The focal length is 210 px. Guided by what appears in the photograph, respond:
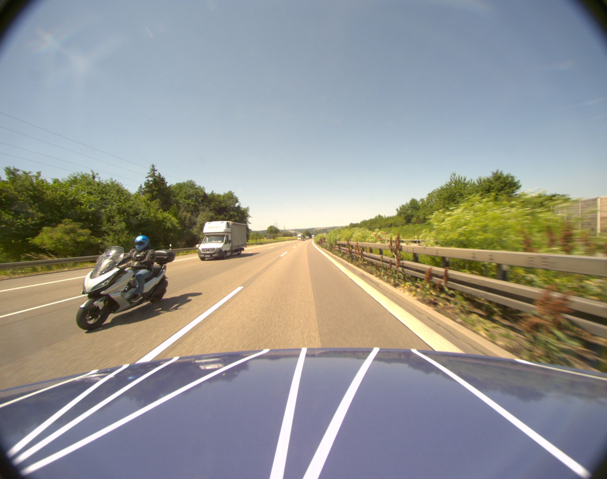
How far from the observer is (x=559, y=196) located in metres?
28.1

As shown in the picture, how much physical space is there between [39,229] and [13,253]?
9.03 feet

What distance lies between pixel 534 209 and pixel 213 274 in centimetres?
1092

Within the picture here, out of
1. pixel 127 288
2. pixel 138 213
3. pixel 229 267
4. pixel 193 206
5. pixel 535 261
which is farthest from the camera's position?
pixel 193 206

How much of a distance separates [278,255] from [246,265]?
22.6 feet

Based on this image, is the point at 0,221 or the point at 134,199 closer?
the point at 0,221

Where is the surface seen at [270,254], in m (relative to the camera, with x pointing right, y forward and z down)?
(-3.61, 22.70, 1.30)

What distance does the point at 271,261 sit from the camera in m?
15.8

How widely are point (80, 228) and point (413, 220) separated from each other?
61.7 meters

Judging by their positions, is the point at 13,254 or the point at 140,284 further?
the point at 13,254

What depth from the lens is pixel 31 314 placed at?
5.28 metres

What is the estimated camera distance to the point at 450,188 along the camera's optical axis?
4433 cm

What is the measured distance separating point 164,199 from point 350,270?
52.9 m

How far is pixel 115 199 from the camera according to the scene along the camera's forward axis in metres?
22.5

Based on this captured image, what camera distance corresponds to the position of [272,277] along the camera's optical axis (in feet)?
30.7

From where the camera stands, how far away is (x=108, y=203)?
2156cm

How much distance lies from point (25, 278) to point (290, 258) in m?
14.4

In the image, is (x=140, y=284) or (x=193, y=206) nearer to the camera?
(x=140, y=284)

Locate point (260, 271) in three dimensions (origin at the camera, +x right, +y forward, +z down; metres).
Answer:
(-2.29, 10.90, 1.54)

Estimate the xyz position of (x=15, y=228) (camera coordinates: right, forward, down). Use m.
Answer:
(-22.32, 16.45, -1.05)

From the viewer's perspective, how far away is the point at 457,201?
43.4 m

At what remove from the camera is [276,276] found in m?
9.54

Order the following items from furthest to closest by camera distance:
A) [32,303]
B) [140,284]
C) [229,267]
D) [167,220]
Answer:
1. [167,220]
2. [229,267]
3. [32,303]
4. [140,284]
